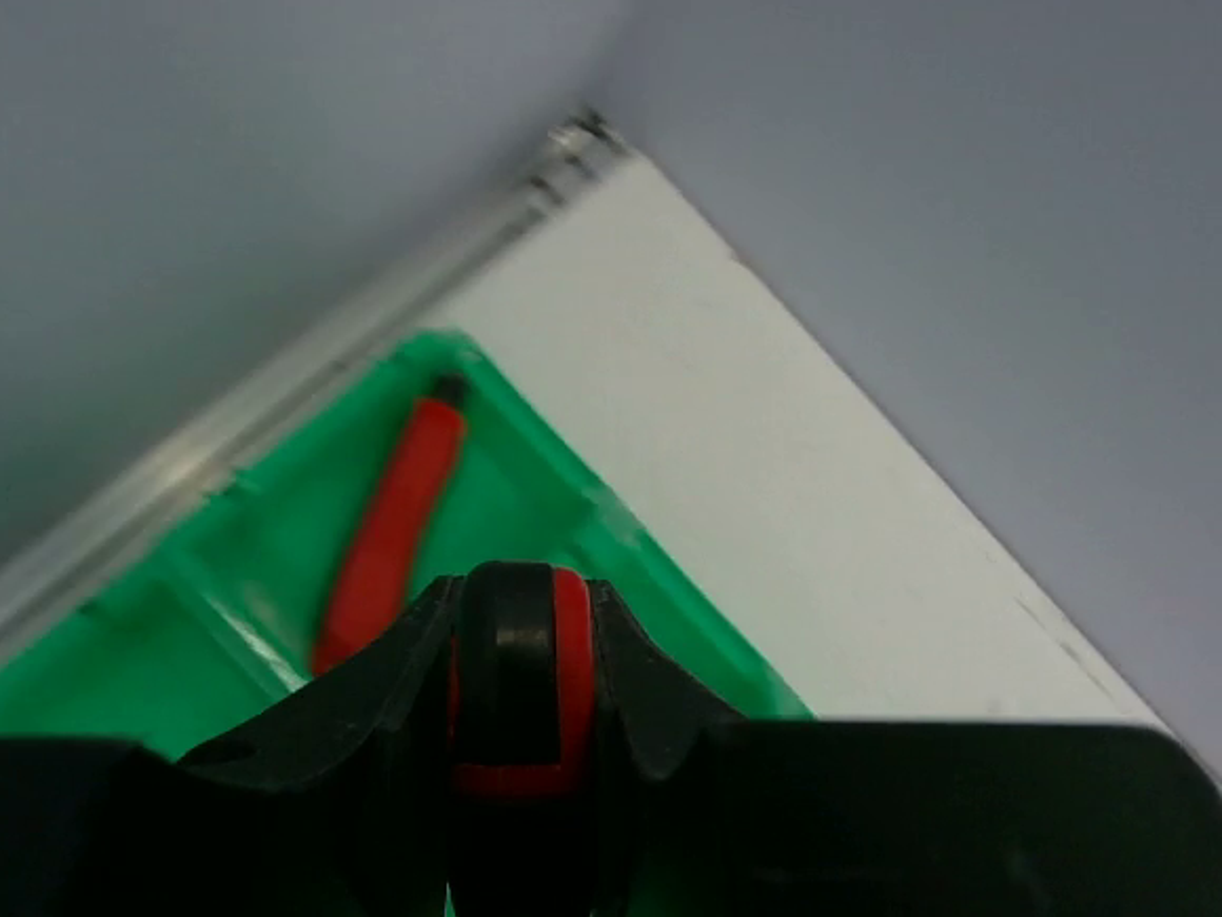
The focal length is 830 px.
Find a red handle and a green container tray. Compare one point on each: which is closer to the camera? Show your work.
Red handle: pixel (367, 591), depth ~ 37.2 cm
Green container tray: pixel (207, 622), depth ~ 30.5 cm
Compare the depths: 30.5 < 37.2
Answer: green container tray
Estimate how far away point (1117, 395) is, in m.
0.40
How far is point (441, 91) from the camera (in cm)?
35.2
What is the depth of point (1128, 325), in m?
0.37
